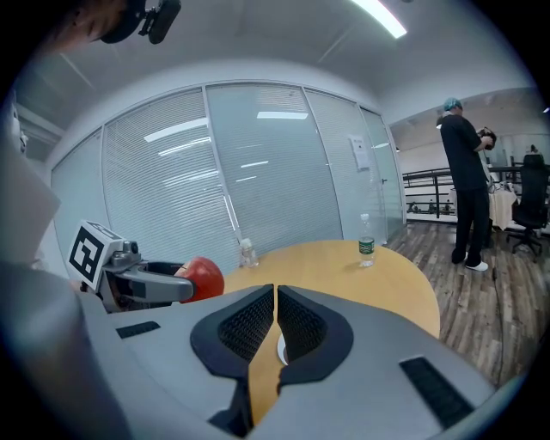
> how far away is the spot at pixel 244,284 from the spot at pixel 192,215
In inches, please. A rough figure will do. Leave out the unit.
25
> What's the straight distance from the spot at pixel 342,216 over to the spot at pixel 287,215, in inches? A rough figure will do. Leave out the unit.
27
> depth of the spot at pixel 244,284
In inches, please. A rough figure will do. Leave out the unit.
24
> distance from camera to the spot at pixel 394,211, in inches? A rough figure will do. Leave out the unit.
74
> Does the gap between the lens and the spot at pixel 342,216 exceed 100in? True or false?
False
